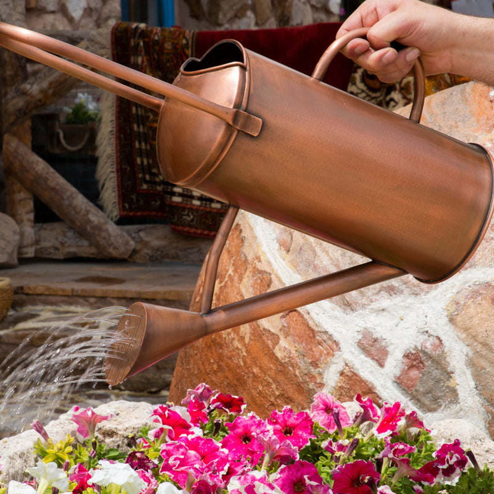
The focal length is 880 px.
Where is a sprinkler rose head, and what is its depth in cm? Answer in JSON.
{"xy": [149, 338], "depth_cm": 89.8}
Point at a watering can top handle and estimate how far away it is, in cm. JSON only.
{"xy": [359, 34], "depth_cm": 96.3}
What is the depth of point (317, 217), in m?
0.941
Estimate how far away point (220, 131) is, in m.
0.895
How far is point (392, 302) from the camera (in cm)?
130.0
